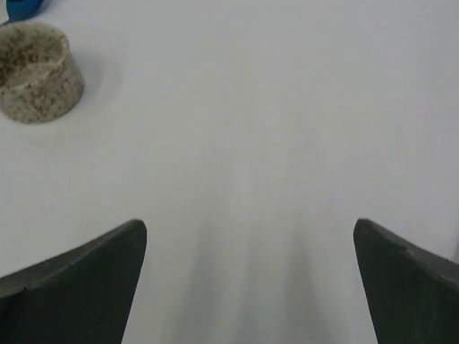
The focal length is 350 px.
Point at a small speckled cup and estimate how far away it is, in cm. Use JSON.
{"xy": [24, 69], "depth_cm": 28.4}
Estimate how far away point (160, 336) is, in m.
0.189
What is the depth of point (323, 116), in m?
0.273
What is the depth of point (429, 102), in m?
0.285
